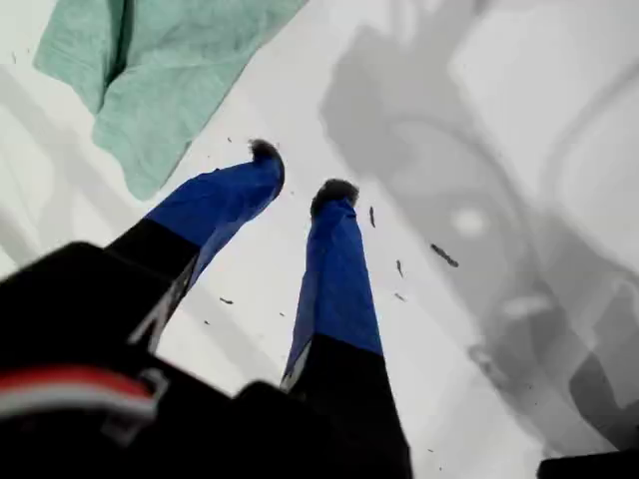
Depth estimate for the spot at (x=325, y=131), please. It's about 23.0 centimeters away.
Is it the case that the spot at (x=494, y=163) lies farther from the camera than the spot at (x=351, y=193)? No.
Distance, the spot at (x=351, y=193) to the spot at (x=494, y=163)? I get 6.7 centimeters.
